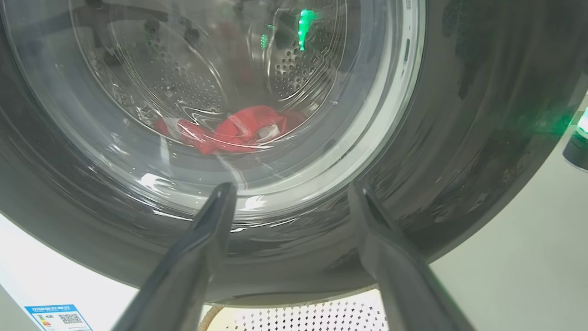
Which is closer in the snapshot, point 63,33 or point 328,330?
point 63,33

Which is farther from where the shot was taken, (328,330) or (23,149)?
(328,330)

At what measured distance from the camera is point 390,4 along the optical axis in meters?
0.248

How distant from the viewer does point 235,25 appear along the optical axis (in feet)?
0.940

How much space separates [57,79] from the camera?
247 mm

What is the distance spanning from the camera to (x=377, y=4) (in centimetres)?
24.8

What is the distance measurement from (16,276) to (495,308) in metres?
0.762

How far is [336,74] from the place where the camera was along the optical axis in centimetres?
30.2

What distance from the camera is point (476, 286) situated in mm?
577

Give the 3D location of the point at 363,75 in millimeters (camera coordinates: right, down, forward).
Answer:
(73, -93, 289)

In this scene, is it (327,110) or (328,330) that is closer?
(327,110)

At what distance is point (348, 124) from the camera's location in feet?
1.013

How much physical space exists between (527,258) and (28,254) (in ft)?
2.936

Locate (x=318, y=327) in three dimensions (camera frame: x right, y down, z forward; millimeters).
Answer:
(40, 259, 471)

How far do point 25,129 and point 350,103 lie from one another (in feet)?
1.001

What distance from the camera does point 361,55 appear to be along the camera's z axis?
0.924 ft

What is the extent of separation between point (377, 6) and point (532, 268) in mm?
683
